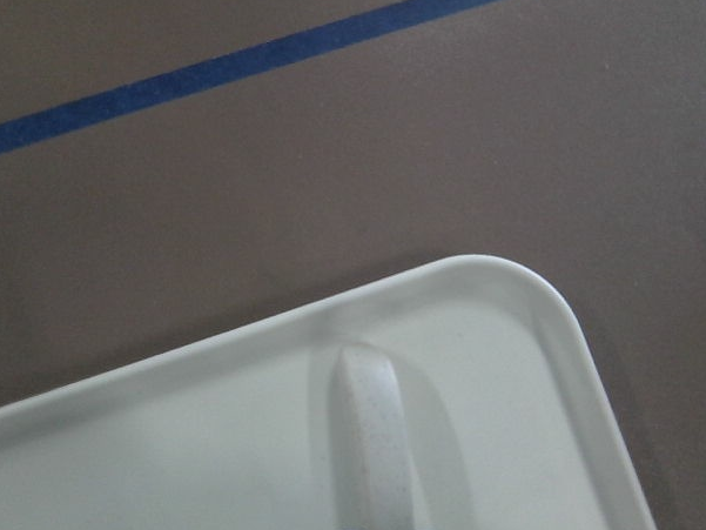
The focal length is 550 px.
How far is the surface at <529, 497> away from the surface at <476, 324>, in mm? Leave out the unit.
55
What is the depth value of the surface at <195, 443>, in mm? Leave out the unit.
164
From the surface at <125, 202>, how far is the surface at <688, 201>, in mm? Leave out the unit.
188
depth of the surface at <476, 324>
Answer in mm. Leave out the unit.
174
Quick sanity check: the surface at <529, 497> more than 130 millimeters out from the camera?
Yes
What is the direct line distance between the surface at <195, 443> and the surface at <283, 248>, in mm? Leave out the unit.
66
Depth of the surface at <193, 514> from the viewer, in mm? Leave out the unit.
161
